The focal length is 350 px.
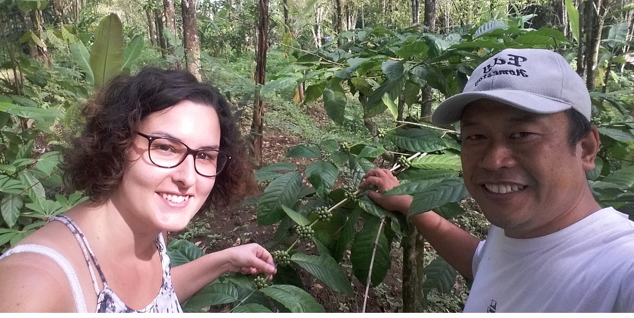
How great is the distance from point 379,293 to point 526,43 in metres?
1.65

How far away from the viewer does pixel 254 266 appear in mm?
942

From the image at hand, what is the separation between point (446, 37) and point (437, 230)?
716 mm

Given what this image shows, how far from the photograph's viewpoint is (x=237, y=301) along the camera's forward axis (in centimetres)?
83

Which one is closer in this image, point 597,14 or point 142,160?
point 142,160

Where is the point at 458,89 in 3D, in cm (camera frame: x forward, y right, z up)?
(134, 55, 27)

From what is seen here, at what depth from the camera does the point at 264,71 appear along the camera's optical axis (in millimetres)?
2956

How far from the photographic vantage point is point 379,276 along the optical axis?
3.42 ft

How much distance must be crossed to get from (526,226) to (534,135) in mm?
196

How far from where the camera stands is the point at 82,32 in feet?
8.76

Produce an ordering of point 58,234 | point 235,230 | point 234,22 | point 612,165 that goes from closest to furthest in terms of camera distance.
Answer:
1. point 58,234
2. point 612,165
3. point 235,230
4. point 234,22

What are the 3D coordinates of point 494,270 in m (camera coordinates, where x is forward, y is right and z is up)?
(0.83, 0.43, -0.27)

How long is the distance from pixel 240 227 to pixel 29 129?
62.2 inches

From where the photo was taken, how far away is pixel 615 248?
1.97 feet

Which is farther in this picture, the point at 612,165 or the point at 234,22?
the point at 234,22

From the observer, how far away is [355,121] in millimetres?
4004

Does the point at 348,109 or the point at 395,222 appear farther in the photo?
the point at 348,109

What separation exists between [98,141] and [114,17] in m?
0.62

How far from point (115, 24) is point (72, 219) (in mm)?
780

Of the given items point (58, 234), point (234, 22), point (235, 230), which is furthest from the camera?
point (234, 22)

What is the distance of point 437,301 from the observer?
2.14 metres

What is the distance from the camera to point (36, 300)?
547mm

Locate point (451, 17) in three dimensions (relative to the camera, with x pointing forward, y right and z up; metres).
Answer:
(2.89, 1.12, 1.18)
